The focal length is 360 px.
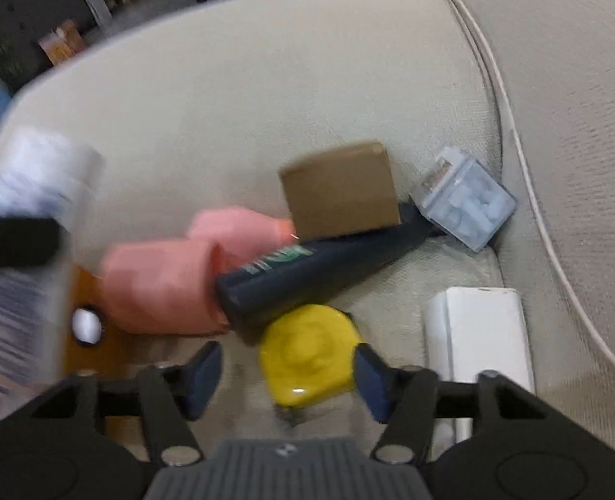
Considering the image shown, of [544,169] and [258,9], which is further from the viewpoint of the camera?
[258,9]

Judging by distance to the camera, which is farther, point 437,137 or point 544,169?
point 437,137

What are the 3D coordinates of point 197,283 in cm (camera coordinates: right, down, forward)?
(-5.6, 1.7, 18.2)

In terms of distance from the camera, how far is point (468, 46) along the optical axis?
21.2 centimetres

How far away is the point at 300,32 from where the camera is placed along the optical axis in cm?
23.7

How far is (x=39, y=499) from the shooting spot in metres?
0.035

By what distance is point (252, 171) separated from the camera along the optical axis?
23.0cm

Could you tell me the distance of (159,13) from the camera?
82.59 inches

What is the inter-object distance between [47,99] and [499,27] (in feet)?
1.349

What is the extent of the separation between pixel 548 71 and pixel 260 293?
0.193 meters

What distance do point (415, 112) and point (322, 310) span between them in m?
0.135

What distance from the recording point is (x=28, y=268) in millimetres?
96

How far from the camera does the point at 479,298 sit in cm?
17.9

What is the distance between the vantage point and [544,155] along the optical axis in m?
0.159

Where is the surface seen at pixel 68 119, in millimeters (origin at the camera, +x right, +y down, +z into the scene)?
(-215, -121, 265)

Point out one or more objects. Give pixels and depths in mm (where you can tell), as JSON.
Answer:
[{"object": "yellow disc", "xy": [306, 354], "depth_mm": 171}, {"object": "clear box", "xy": [464, 201]}]

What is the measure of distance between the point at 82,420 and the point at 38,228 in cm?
7.1
